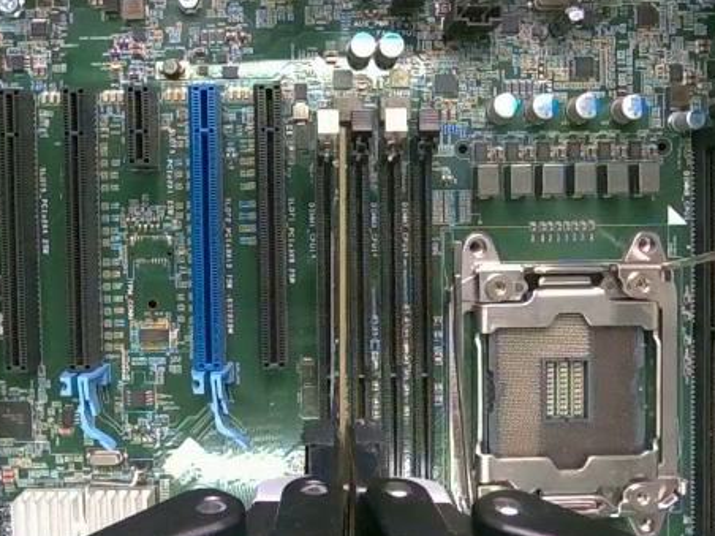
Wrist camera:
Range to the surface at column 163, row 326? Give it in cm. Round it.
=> roughly 20 centimetres
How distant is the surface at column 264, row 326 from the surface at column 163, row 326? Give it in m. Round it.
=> roughly 0.03 metres
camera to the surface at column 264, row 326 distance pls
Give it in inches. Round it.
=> roughly 8 inches
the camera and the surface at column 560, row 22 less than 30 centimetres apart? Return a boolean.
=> true
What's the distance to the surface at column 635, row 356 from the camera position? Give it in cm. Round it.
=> roughly 21 centimetres
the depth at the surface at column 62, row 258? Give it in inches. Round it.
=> roughly 8 inches
